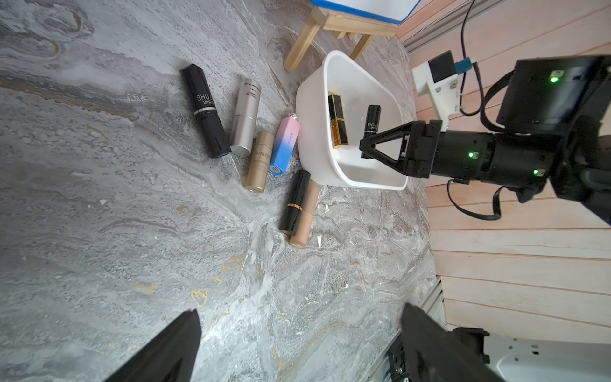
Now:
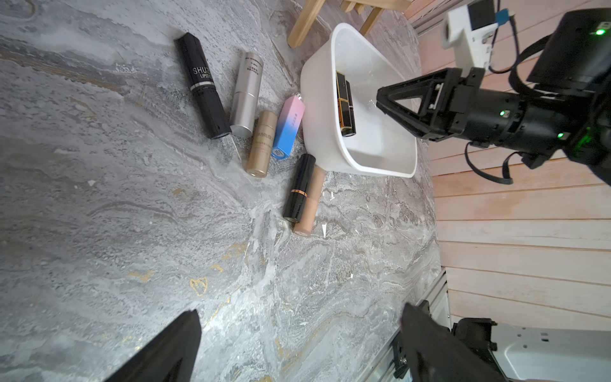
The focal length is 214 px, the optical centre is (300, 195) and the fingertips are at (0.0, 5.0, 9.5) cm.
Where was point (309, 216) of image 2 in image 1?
[304, 229]
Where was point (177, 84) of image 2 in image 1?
[182, 109]
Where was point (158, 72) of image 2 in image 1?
[164, 99]
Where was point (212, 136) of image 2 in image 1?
[214, 156]
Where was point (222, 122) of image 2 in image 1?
[223, 143]
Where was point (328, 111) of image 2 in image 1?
[321, 130]
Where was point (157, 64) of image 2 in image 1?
[164, 92]
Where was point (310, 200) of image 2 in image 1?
[305, 213]
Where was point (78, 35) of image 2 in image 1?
[94, 69]
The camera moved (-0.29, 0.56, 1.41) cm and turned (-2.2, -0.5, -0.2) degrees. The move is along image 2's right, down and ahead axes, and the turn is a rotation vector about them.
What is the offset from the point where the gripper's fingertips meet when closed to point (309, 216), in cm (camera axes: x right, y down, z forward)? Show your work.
Same point in image 1: (304, 229)
Lens distortion: small
Corrected for the turn = (304, 229) rotated by (2.2, 0.5, 0.2) degrees = (306, 221)
Disparity in y = 221 - 216 = 5 px, too small to triangulate
Depth by eye ~ 24.5 cm
Right of the camera = (x - centre x) * depth / focal length = (309 - 300) * 24.5 / 214 = 1.0 cm
Down from the camera = (y - centre y) * depth / focal length = (216 - 195) * 24.5 / 214 = 2.4 cm
Offset = (right, down, depth) - fingertips = (1.0, 2.4, 24.5) - (0.0, 5.0, 9.5) = (1.0, -2.6, 15.0) cm
Between the fingers? no
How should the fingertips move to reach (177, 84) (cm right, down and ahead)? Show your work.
Same point in image 1: (182, 109)
Lens distortion: small
Corrected for the turn = (182, 109) rotated by (2.2, 0.5, 0.2) degrees = (183, 99)
Disparity in y = 99 - 84 = 15 px
Pixels from centre = 99 - 195 = -96 px
Depth = (focal length * move down - pixels from centre * move ahead) / disparity = (214 * 0.56 - (-96) * 1.41) / 15 = (119.84 - (-135.36)) / 15 = 255.2 / 15 = 17.0 cm
Right of the camera ~ -9.7 cm
Down from the camera ~ -8.3 cm
Offset = (right, down, depth) - fingertips = (-9.7, -8.3, 17.0) - (0.0, 5.0, 9.5) = (-9.7, -13.3, 7.5) cm
Between the fingers? no
